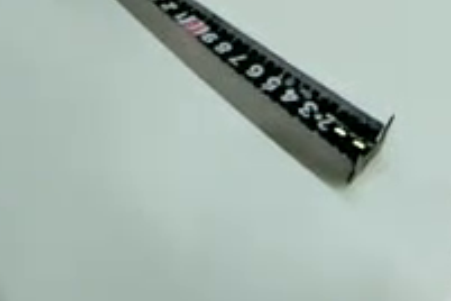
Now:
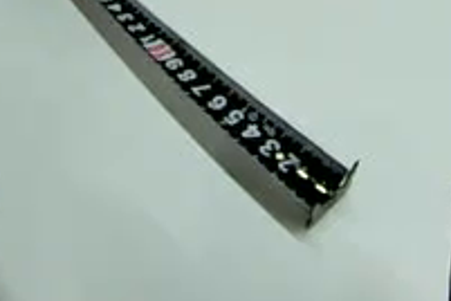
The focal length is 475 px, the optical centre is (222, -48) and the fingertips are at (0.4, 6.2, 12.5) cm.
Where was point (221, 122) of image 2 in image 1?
[260, 89]
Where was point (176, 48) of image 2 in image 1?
[209, 23]
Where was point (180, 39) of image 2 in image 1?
[213, 15]
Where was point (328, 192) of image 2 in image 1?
[367, 147]
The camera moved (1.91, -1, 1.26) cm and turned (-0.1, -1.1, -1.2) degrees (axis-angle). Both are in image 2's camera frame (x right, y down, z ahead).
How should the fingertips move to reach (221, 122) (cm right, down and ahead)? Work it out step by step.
In image 1: (260, 89)
Lens distortion: small
Corrected for the turn = (260, 89) rotated by (0.1, 1.1, 1.2) degrees = (266, 89)
Disparity in x = 266 − 221 = 45 px
Pixels from centre = 266 − 222 = 44 px
Depth = (focal length × move right − pixels from centre × move ahead) / disparity = (475 × 1.91 − 44 × 1.26) / 45 = (907.25 − 55.44) / 45 = 851.81 / 45 = 18.9 cm
Right of the camera ≈ -0.1 cm
Down from the camera ≈ 7.1 cm
Offset = (right, down, depth) − fingertips = (-0.1, 7.1, 18.9) − (0.4, 6.2, 12.5) = (-0.5, 0.9, 6.4) cm
Is that point where the fingertips would close? no
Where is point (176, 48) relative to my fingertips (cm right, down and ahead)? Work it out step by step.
In image 1: (209, 23)
Lens distortion: small
Corrected for the turn = (209, 23) rotated by (0.1, 1.1, 1.2) degrees = (217, 22)
Disparity in x = 217 − 176 = 41 px
Pixels from centre = 217 − 222 = -5 px
Depth = (focal length × move right − pixels from centre × move ahead) / disparity = (475 × 1.91 − (-5) × 1.26) / 41 = (907.25 − (-6.3)) / 41 = 913.55 / 41 = 22.3 cm
Right of the camera = (x − centre x) × depth / focal length = (176 − 222) × 22.3 / 475 = -2.2 cm
Down from the camera = (y − centre y) × depth / focal length = (48 − (-48)) × 22.3 / 475 = 4.5 cm
Offset = (right, down, depth) − fingertips = (-2.2, 4.5, 22.3) − (0.4, 6.2, 12.5) = (-2.6, -1.7, 9.8) cm
Is that point where the fingertips would close? no
